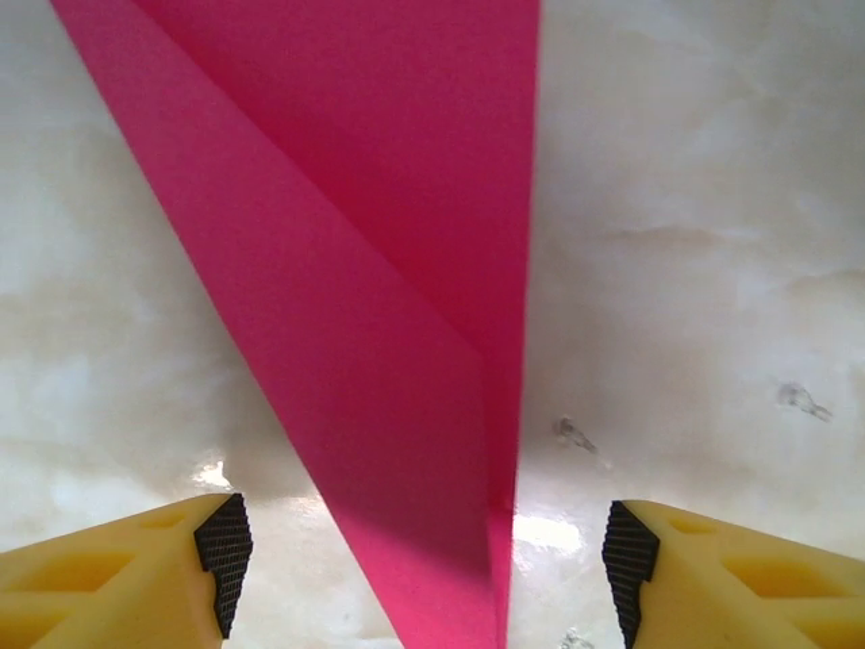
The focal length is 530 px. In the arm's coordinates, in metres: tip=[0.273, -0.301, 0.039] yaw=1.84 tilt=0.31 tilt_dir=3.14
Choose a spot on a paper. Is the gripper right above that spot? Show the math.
Paper: pixel (331, 149)
Spot straight below the gripper: (419, 472)
Gap right in the picture ≈ -0.018 m
Gap up in the picture ≈ 0.067 m
Picture right, in the arm's axes = (cos(yaw), sin(yaw)) = (cos(1.84), sin(1.84)) = (-0.266, 0.964)
Picture up, in the arm's axes = (-sin(yaw), cos(yaw)) = (-0.964, -0.266)
Move = gap right × picture right + gap up × picture up = -0.018 × (-0.266, 0.964) + 0.067 × (-0.964, -0.266) = (-0.060, -0.035) m
Target = tip + move = (0.273, -0.301) + (-0.060, -0.035) = (0.213, -0.336) m
Length of the move = √((-0.060)² + (-0.035)²) = 0.069 m
Lined up (within 0.02 m)? 0.069 ≥ 0.02, so no
